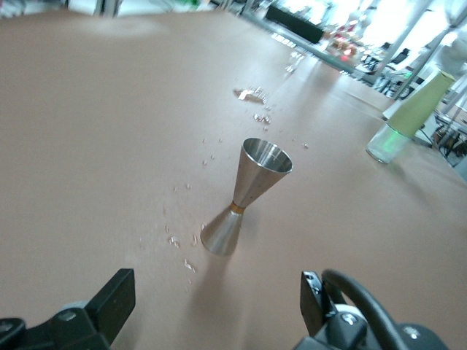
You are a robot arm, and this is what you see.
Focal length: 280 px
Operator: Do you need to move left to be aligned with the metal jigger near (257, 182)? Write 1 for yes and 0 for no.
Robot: 0
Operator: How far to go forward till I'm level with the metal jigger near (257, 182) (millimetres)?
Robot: 75 millimetres ahead.
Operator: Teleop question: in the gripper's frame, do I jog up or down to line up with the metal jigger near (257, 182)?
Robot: It's up.
